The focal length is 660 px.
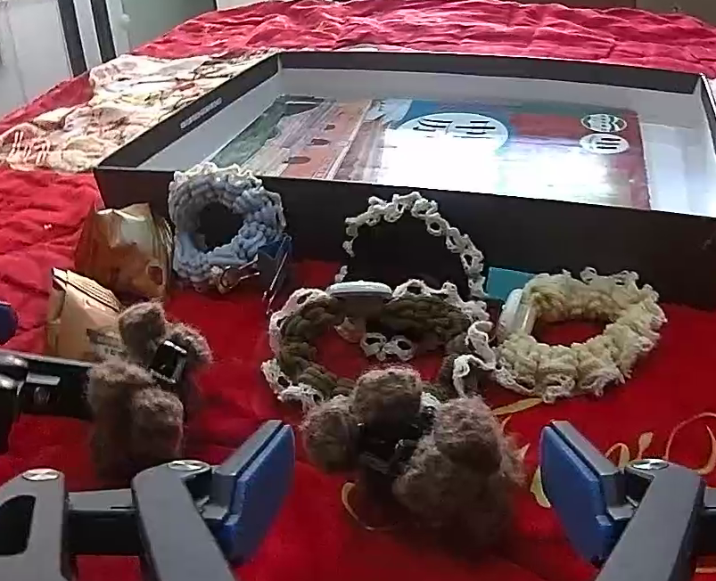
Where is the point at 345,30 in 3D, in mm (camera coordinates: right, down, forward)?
(-17, -281, 684)

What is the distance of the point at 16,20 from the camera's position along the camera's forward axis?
2416mm

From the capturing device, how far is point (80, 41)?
1.872 meters

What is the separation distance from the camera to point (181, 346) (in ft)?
0.708

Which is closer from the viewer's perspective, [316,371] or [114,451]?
[114,451]

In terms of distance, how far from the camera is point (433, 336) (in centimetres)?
24.4

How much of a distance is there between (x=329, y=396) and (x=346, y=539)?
0.165 ft

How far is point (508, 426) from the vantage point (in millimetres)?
210

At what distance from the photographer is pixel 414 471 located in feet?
0.520

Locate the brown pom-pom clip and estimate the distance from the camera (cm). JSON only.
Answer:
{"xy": [423, 452], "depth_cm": 16.0}

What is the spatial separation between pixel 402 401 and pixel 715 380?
0.402 feet

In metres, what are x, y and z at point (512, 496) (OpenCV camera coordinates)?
(0.040, 0.055, 0.169)

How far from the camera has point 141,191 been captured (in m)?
0.332

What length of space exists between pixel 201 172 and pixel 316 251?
0.066 m

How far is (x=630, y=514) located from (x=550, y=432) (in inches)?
1.47

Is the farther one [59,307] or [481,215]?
[481,215]

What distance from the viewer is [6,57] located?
2.561m
